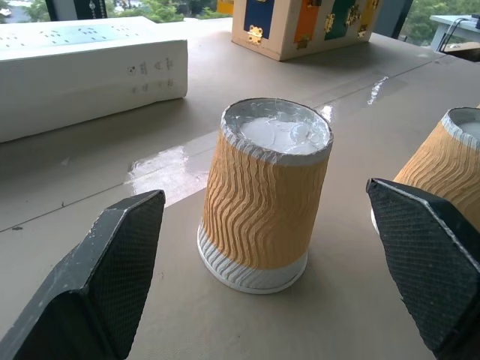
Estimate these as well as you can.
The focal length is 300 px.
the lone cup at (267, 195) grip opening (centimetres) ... 5.5
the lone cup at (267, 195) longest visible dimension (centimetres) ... 10.3
